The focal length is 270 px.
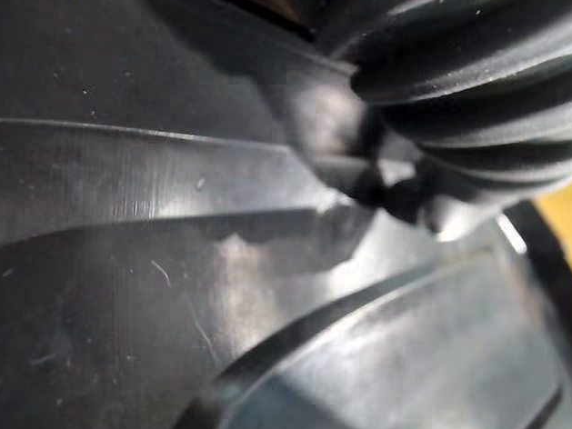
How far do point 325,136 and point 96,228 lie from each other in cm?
8.1

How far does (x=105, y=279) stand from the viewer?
0.242 ft

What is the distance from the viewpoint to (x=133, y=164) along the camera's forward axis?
0.261ft

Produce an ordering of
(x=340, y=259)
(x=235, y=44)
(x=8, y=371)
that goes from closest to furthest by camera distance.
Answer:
(x=8, y=371) < (x=235, y=44) < (x=340, y=259)

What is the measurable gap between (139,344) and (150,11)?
0.088 metres

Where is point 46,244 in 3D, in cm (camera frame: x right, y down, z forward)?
(-5.8, 0.7, 6.9)

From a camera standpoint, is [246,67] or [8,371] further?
[246,67]

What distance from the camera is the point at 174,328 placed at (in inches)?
3.14

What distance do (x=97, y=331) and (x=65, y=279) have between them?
0.60 inches

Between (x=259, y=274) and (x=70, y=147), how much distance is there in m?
0.064

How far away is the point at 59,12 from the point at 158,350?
0.088 metres

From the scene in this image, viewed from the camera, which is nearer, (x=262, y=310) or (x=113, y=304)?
(x=113, y=304)

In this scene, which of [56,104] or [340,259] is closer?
[56,104]

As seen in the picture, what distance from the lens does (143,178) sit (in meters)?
0.081

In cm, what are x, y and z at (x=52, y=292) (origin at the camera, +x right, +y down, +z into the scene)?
(-5.6, 1.9, 6.8)

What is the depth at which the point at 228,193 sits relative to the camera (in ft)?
0.307

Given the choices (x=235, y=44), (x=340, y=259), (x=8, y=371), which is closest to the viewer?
(x=8, y=371)

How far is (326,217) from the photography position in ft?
0.375

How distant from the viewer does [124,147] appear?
0.258ft

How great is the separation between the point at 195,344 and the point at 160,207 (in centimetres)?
4.2

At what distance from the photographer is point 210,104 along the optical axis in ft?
0.290

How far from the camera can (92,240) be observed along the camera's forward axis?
7.4 cm

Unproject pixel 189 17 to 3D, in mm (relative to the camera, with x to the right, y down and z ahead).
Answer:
(-26, -53, 77)
